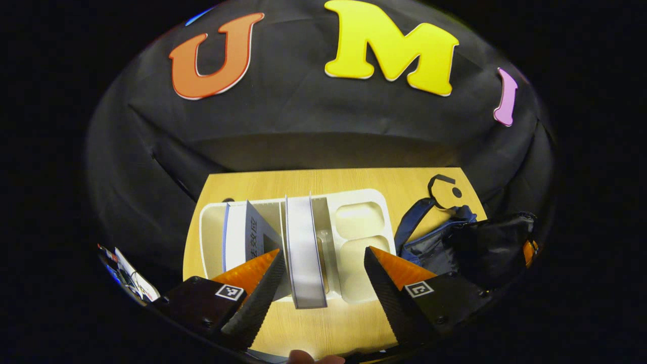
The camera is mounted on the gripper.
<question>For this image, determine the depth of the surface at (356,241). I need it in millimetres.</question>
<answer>211 millimetres</answer>
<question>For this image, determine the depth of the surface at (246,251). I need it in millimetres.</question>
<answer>128 millimetres</answer>
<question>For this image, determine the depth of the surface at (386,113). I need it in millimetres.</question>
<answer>333 millimetres</answer>
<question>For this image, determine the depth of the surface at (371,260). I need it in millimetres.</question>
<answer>121 millimetres</answer>
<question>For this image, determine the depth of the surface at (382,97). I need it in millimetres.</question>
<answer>298 millimetres</answer>
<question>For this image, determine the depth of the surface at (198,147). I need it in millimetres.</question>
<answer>371 millimetres</answer>
